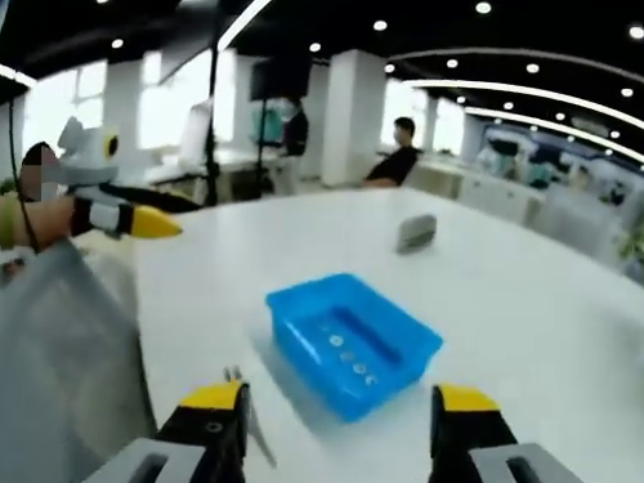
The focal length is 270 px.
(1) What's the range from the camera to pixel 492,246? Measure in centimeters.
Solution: approx. 64.0 centimeters
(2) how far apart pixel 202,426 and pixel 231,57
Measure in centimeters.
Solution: approx. 481.8 centimeters
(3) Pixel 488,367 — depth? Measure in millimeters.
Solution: approx. 261 millimeters
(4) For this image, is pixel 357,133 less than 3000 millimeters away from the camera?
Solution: no
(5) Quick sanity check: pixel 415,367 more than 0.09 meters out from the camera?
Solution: yes
